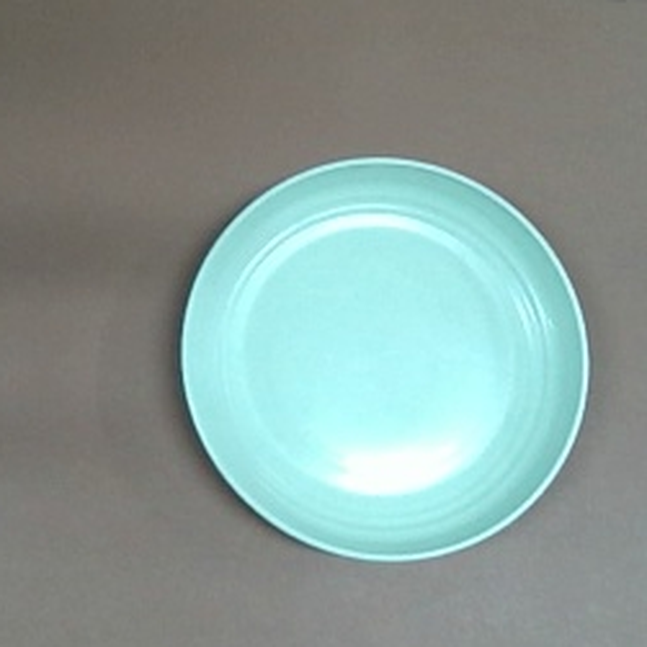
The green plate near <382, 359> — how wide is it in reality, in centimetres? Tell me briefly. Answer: The width of the green plate near <382, 359> is 20.0cm.
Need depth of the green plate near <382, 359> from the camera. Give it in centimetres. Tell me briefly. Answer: From the lens, the green plate near <382, 359> is about 50.8cm away.
